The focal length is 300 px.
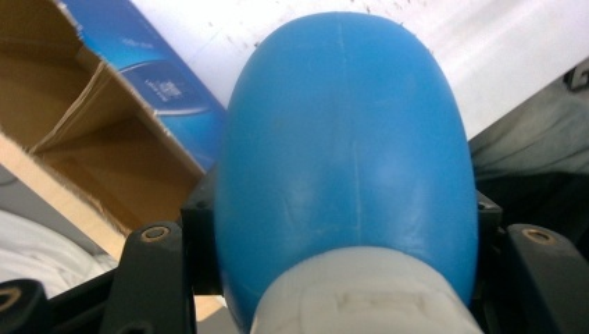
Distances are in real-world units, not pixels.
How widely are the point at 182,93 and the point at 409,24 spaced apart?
26.2 centimetres

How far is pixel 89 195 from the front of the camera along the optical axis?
0.812 feet

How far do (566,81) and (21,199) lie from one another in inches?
59.94

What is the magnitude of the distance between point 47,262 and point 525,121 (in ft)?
4.77

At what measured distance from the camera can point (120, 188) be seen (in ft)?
0.92

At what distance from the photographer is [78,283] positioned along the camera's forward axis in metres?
1.09

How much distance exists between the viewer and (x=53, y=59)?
320 millimetres

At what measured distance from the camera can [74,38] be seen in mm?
334

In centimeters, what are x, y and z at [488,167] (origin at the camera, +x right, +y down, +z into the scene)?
(33.4, 0.1, 51.8)

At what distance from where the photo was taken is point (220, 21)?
1.136 ft

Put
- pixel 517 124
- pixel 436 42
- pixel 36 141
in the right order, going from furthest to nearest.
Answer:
pixel 517 124 → pixel 436 42 → pixel 36 141

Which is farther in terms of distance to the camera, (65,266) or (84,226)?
(65,266)

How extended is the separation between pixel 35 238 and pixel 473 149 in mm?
1375

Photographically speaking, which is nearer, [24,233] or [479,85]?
[479,85]

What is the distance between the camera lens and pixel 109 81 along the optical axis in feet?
0.77

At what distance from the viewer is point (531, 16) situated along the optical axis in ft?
1.11

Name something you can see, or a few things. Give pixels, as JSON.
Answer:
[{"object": "bottle", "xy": [346, 132]}]

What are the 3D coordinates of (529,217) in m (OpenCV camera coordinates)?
(0.354, 0.076, 0.450)
